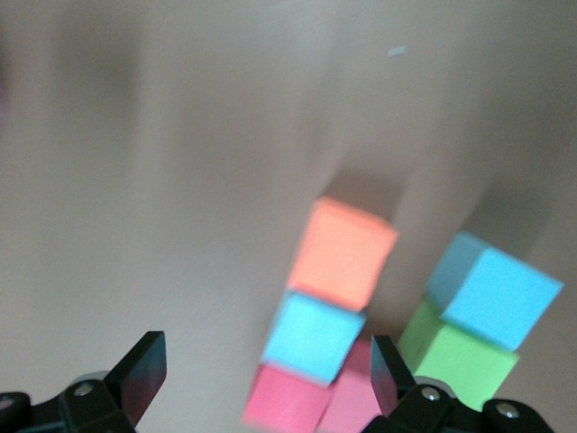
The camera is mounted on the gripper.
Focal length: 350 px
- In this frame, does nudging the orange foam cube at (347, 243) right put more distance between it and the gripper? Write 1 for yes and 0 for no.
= 1
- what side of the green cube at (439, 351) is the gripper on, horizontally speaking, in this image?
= left
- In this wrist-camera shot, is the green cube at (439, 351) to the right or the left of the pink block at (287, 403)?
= right
